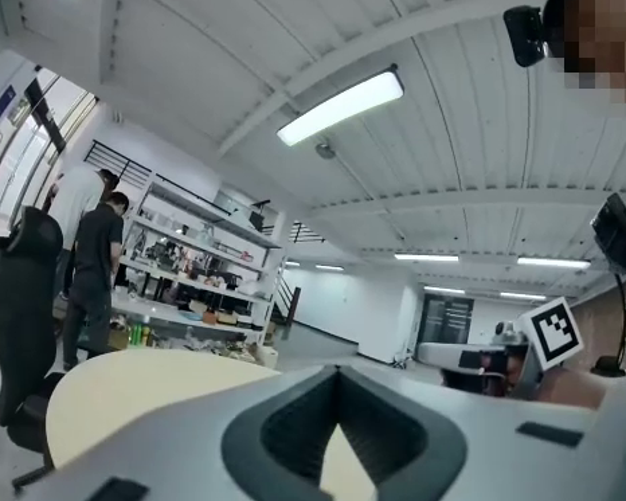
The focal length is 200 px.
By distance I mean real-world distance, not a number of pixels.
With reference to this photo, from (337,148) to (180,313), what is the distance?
2.569 metres

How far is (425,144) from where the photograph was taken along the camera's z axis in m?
1.697

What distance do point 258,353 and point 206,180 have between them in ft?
22.046

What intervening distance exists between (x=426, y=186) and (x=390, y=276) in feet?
10.537

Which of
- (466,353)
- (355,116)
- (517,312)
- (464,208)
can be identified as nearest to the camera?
(466,353)

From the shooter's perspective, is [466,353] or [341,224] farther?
[341,224]

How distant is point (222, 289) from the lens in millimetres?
2312

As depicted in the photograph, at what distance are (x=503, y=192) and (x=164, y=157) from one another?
28.344 ft

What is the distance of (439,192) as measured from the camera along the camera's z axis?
2.204 metres

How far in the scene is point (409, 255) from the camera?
340.0 centimetres

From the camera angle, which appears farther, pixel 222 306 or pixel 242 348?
pixel 222 306

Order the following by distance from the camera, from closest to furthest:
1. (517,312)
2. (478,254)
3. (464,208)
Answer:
1. (464,208)
2. (478,254)
3. (517,312)

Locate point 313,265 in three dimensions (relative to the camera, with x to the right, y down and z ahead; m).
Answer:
(0.015, 0.477, 6.557)

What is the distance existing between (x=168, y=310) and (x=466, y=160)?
3576 millimetres

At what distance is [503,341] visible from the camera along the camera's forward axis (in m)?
0.168

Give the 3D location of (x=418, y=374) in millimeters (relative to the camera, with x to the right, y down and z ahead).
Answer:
(2587, 3102, 4113)

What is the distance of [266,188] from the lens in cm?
322.9

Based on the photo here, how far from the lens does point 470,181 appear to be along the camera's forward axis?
1.851 meters

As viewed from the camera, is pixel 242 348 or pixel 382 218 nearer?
pixel 242 348

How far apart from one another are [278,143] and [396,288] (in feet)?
13.779

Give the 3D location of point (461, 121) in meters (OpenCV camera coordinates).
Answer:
(1.210, -1.131, 1.303)

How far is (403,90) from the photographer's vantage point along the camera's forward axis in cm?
101.3

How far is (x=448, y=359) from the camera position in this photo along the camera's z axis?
0.554 feet
